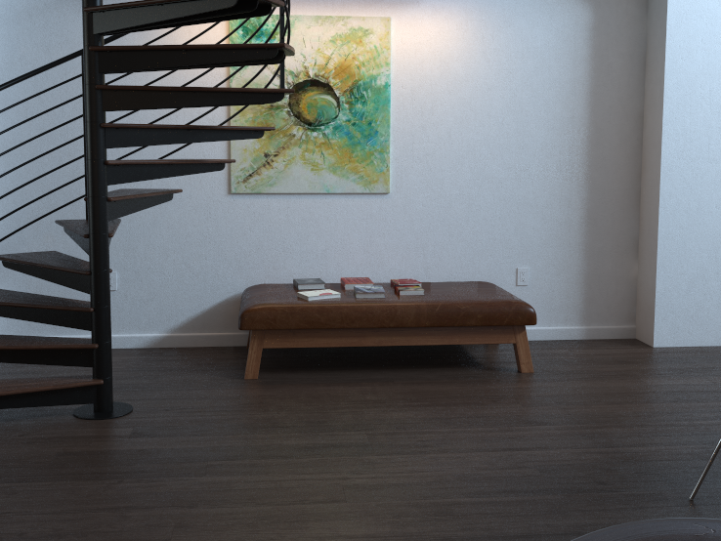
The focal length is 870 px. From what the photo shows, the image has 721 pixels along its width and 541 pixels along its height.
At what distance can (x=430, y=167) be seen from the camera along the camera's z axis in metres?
6.03

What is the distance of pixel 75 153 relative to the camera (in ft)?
18.9

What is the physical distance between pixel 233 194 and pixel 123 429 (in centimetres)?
212

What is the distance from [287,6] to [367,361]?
92.6 inches

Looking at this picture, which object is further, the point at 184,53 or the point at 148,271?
the point at 148,271

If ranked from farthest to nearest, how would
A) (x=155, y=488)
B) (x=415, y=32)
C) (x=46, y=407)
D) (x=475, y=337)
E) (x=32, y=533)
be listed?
(x=415, y=32) > (x=475, y=337) > (x=46, y=407) > (x=155, y=488) > (x=32, y=533)

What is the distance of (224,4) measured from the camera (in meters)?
3.77

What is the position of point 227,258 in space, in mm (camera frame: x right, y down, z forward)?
(-918, -85, 5956)

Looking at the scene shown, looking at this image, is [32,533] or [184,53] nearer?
[32,533]

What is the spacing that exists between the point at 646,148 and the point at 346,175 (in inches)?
84.1

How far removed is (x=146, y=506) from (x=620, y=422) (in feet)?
7.82

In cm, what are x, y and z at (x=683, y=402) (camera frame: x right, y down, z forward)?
(175, 72, 474)

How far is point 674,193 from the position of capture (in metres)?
5.94

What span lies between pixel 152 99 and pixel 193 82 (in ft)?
4.87

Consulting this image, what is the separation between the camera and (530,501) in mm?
3408

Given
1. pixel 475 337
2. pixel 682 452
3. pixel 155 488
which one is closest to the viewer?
pixel 155 488

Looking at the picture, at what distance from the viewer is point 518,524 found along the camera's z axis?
3196mm

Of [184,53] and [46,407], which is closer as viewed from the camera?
[184,53]

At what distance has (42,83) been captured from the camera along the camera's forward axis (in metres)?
5.66

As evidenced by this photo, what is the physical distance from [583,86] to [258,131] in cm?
254

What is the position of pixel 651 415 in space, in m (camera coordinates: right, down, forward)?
(1.50, 0.75, 4.51)

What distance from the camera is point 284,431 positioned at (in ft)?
13.9

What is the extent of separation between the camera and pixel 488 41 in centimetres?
595
